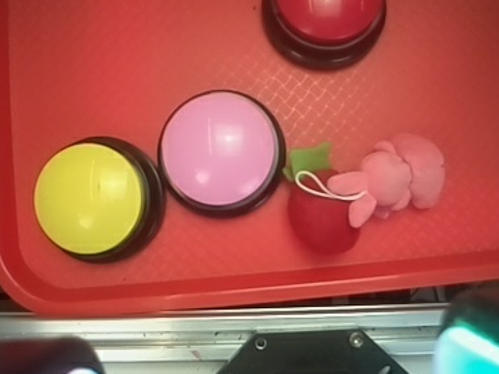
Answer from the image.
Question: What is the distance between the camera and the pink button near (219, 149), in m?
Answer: About 0.276 m.

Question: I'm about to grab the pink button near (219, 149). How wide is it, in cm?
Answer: 8.1 cm

